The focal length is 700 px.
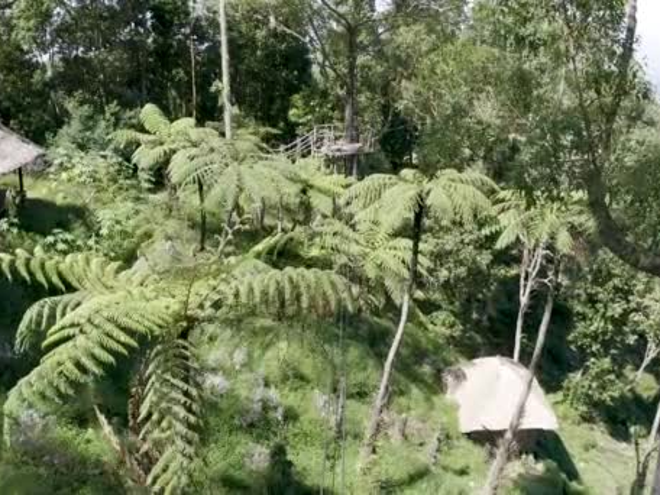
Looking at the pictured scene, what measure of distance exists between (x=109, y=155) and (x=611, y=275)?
14.1m

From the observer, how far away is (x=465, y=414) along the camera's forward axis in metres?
15.6

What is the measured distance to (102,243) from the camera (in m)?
13.0

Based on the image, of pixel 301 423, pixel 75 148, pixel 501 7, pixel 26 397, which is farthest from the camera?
pixel 75 148

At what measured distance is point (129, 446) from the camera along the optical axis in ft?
24.3

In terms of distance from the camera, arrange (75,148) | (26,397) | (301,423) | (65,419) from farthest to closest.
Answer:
(75,148) → (301,423) → (65,419) → (26,397)

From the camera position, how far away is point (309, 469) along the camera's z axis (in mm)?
11229

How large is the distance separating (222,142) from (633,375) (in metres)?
17.7

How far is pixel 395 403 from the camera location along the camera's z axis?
1470 cm

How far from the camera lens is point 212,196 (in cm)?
978

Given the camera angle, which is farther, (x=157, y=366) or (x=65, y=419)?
(x=65, y=419)

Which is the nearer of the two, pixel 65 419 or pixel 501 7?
pixel 501 7

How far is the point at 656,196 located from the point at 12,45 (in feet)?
73.2

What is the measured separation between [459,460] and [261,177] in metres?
7.48

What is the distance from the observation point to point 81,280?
5.50 meters

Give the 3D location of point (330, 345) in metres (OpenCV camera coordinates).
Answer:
(0.01, 1.87, 13.52)

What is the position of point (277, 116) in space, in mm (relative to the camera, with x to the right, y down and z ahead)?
(-2058, -5089, 27345)

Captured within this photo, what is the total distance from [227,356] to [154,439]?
7791 mm

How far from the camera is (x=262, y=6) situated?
22.3m

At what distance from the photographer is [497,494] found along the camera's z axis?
44.7 ft

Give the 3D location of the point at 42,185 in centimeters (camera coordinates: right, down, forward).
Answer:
(-656, -140, 1592)

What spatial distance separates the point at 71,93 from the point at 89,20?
259cm

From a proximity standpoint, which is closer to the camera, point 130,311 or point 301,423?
point 130,311
